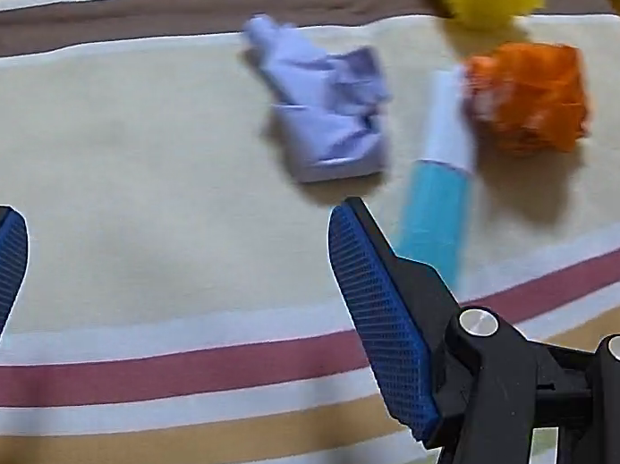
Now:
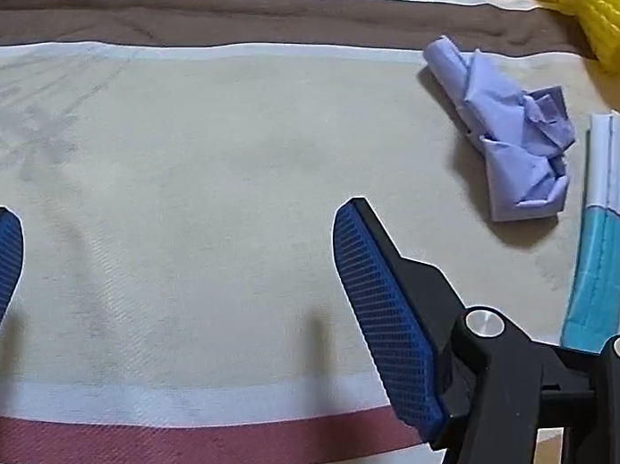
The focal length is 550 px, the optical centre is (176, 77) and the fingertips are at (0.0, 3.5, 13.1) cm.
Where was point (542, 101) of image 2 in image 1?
[353, 62]
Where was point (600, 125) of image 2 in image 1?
[439, 81]
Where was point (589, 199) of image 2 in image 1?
[420, 155]
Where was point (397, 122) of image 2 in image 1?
[209, 98]
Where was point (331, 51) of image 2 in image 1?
[152, 42]
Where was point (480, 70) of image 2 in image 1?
[287, 41]
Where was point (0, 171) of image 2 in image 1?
out of view
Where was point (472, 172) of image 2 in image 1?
[284, 138]
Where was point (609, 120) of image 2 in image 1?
[451, 75]
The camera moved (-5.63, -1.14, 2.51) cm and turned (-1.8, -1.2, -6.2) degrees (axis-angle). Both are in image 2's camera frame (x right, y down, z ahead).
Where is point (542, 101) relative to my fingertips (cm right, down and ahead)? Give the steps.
Match in image 1: (353, 62)
Lens distortion: too large to triangulate
Estimated depth ≈ 14.9 cm
Right of the camera ≈ 11.8 cm
Down from the camera ≈ 0.8 cm
Offset = (right, down, depth) − fingertips = (11.8, 0.8, 14.9) − (0.0, 3.5, 13.1) = (11.8, -2.7, 1.8) cm
Between the fingers? no
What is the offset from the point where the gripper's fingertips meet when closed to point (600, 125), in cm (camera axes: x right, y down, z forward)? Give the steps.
Match in image 1: (439, 81)
Lens distortion: too large to triangulate
Estimated depth ≈ 15.6 cm
Right of the camera ≈ 15.5 cm
Down from the camera ≈ 1.7 cm
Offset = (right, down, depth) − fingertips = (15.5, 1.7, 15.6) − (0.0, 3.5, 13.1) = (15.5, -1.8, 2.5) cm
Between the fingers? no
